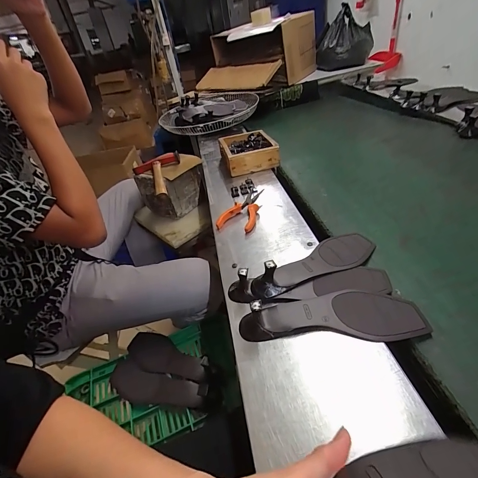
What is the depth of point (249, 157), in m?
0.871
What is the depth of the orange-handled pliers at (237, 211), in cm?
67.9
